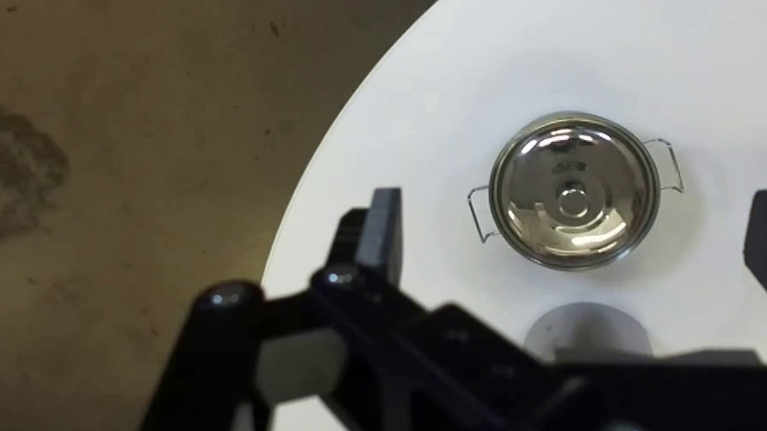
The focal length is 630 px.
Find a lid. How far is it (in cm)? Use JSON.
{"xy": [573, 174], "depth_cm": 34.3}
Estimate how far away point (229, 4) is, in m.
1.317
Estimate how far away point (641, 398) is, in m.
0.088
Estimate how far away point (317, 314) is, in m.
0.111
